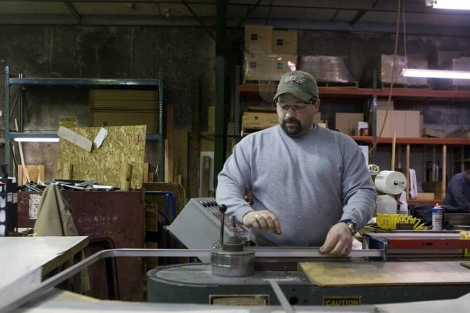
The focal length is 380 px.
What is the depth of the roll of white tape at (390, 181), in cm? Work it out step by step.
Endpoints: (374, 182), (406, 182)
Real span ≈ 23.5 cm
Span in pixels = 406 − 374 = 32 px
Distance = focal length × real span / span in pixels = 380 × 23.5 / 32 = 279.1 cm
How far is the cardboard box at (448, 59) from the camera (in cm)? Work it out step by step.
Endpoints: (436, 54), (462, 54)
Real span ≈ 37.1 cm
Span in pixels = 462 − 436 = 26 px
Distance = focal length × real span / span in pixels = 380 × 37.1 / 26 = 542.2 cm
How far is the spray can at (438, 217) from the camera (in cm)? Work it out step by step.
Endpoints: (437, 203), (437, 230)
Real span ≈ 14.4 cm
Span in pixels = 230 − 203 = 27 px
Distance = focal length × real span / span in pixels = 380 × 14.4 / 27 = 202.7 cm
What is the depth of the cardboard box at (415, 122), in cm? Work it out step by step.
Endpoints: (413, 110), (413, 137)
Real span ≈ 38.6 cm
Span in pixels = 137 − 110 = 27 px
Distance = focal length × real span / span in pixels = 380 × 38.6 / 27 = 543.3 cm
